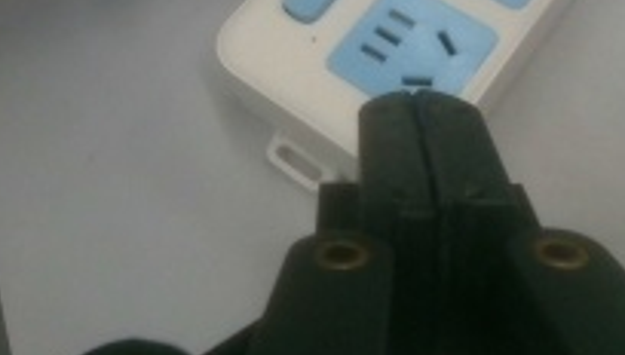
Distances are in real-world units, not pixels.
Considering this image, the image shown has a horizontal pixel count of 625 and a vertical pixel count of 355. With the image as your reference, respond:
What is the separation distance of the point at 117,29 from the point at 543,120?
139 mm

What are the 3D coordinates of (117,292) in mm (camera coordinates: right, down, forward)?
(-53, 31, 192)

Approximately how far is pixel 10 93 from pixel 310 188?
105 millimetres

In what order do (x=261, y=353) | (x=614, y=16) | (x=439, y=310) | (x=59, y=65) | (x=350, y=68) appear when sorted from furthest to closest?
(x=59, y=65) → (x=614, y=16) → (x=350, y=68) → (x=439, y=310) → (x=261, y=353)

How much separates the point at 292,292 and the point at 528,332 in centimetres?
2.3

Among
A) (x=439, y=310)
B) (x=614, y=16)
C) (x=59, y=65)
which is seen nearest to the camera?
(x=439, y=310)

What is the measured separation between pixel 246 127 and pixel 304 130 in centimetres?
3.4

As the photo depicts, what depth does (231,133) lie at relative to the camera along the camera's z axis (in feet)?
0.67

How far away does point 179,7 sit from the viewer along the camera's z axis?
0.22 meters

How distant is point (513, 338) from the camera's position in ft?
0.23

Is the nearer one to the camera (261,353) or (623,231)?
(261,353)

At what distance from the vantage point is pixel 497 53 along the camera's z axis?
0.17 meters

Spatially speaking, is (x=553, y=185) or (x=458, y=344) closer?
(x=458, y=344)

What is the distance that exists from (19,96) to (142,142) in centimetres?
4.6

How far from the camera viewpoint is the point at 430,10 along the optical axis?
0.17 meters

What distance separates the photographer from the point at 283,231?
190 millimetres

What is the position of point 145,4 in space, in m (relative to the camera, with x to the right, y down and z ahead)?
(-0.056, -0.058, 0.222)

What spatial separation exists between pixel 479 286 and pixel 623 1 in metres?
0.16

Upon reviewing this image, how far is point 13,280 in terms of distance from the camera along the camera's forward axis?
19.7cm

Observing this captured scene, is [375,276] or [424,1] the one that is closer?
[375,276]

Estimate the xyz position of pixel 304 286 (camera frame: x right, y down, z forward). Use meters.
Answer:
(-0.001, 0.011, 0.067)

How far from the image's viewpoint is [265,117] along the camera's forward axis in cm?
18.9

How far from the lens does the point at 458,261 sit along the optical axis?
0.08 metres
